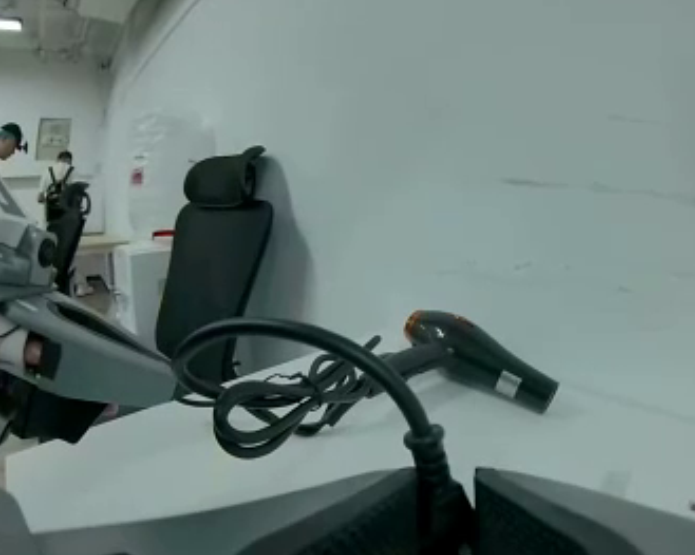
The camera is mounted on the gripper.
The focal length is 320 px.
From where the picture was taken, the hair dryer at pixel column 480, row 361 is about 38.0 centimeters away.
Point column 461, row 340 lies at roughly 40.5 centimeters from the camera.
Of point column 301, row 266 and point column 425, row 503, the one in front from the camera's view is point column 425, row 503.
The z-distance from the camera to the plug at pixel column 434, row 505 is 8.8 centimeters.
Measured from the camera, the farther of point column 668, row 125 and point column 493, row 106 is point column 493, row 106.
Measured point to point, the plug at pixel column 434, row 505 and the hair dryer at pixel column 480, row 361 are 32.8 centimeters apart.
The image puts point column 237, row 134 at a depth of 108.2 centimeters.
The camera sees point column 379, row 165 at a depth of 64.6 centimeters.
